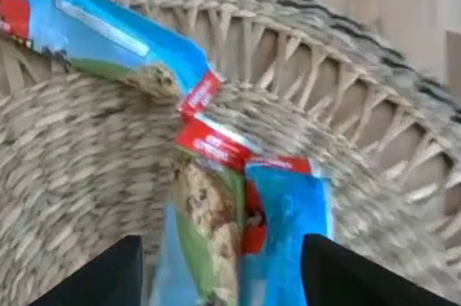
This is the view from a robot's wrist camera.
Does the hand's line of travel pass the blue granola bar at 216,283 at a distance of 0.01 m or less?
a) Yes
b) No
b
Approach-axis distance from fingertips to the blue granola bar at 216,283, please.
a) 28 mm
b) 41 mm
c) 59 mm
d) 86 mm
a
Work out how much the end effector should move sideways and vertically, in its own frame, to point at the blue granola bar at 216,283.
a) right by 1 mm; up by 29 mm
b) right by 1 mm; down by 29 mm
b
